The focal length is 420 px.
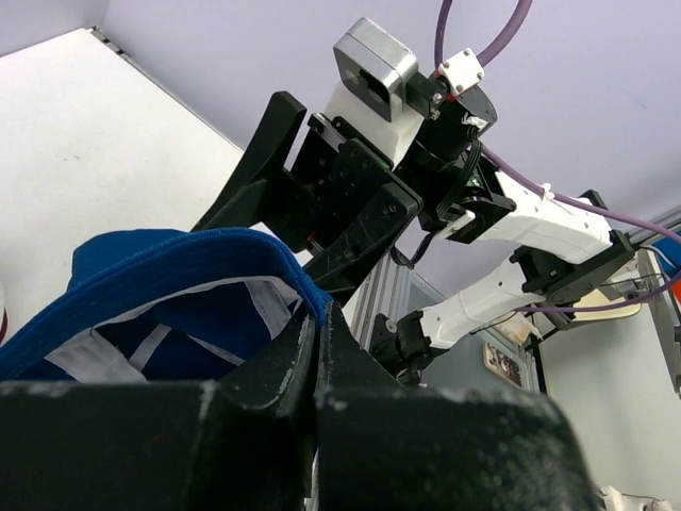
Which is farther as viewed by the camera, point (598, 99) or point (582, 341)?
point (582, 341)

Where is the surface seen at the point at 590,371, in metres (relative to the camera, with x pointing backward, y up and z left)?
(-2.405, -0.642, -1.462)

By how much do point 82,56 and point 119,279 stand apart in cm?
76.4

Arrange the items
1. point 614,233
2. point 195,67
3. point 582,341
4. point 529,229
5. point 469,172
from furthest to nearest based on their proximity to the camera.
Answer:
point 582,341 > point 195,67 > point 614,233 > point 529,229 > point 469,172

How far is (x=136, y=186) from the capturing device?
2.146 ft

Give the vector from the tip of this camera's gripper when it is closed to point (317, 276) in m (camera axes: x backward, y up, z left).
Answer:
(-0.095, 0.008, 0.007)

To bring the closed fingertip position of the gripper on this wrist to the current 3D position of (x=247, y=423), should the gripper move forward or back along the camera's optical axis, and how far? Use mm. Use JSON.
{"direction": "back", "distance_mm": 106}

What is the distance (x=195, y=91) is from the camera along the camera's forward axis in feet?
2.80

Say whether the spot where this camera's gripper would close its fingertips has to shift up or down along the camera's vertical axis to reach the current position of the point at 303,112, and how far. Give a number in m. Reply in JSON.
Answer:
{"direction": "up", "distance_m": 0.106}

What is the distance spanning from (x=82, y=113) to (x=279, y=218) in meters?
0.55

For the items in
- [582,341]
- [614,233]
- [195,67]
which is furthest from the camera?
[582,341]

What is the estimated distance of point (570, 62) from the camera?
64.6cm

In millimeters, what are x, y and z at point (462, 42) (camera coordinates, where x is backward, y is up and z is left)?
(-676, 356, -202)

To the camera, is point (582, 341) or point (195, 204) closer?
point (195, 204)

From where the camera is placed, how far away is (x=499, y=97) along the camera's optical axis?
0.70 m

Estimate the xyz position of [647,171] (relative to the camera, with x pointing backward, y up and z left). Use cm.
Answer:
(-72.6, 15.5, -54.3)

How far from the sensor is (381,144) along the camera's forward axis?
0.829ft

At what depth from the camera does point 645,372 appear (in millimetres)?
2159

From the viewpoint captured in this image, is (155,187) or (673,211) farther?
(673,211)

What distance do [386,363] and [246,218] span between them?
54.7cm

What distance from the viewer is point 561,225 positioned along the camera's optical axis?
0.43m

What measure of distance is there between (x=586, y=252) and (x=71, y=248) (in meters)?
0.64

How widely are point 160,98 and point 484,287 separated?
0.67 meters

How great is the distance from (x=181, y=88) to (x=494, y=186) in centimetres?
72.1

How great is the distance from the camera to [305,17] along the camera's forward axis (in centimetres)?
72.7

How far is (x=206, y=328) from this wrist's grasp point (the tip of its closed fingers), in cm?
5.8

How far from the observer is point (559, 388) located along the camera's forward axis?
252.1 cm
